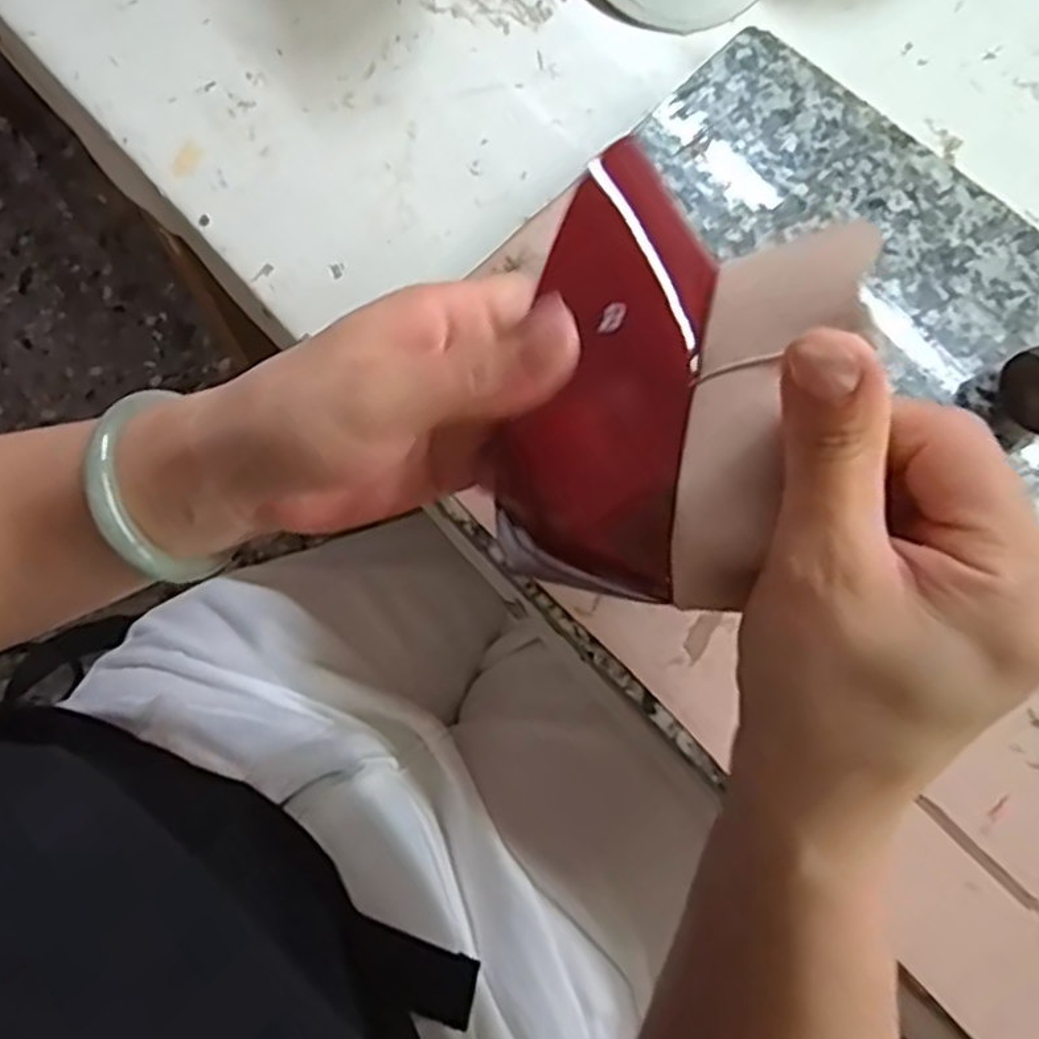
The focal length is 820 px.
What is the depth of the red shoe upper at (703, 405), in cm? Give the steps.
Edges: (655, 170), (514, 568)
Physical size: about 11.8 cm
Size in the image = sqrt((655 - 514)^2 + (568 - 170)^2) = 422 px
Distance = focal length * physical size / size in the image = 820 * 11.8 / 422 = 22.9 cm
